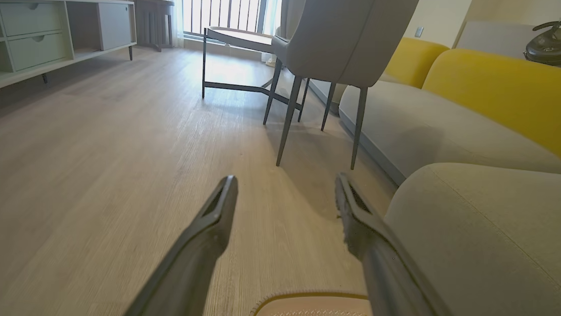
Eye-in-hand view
[request] Depth estimate for the spot at pixel (103, 94), please. I need it in meters.
[reply] 1.59 m
[request] So how far away from us is the basket @ (304, 300) in this picture? I need it in meters.
[reply] 0.47 m
[request] please estimate depth for the low TV cabinet @ (31, 36)
I need it in meters.
[reply] 1.23 m
[request] Which is nearer to the camera, would you say: the spot at pixel (173, 140) or the spot at pixel (195, 73)?
[reply] the spot at pixel (173, 140)
[request] which one is more distant the spot at pixel (271, 28) or the spot at pixel (276, 147)
[reply] the spot at pixel (271, 28)
[request] How far from the camera would you say the spot at pixel (508, 95) is? I need it in meters.
[reply] 1.24 m
[request] Does the spot at pixel (94, 108) lie beyond 0.6 m of the camera?
[reply] yep
